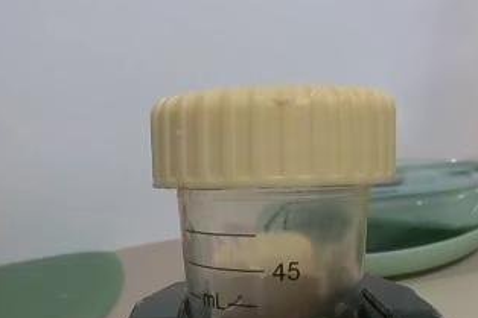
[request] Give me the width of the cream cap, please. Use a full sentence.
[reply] From the image, the width of the cream cap is estimated at 0.4 inches.
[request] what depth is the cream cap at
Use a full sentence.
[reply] The camera sees the cream cap at a depth of 2.8 inches.
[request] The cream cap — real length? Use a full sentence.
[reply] Measured end to end, the cream cap is approximately 1.2 inches.
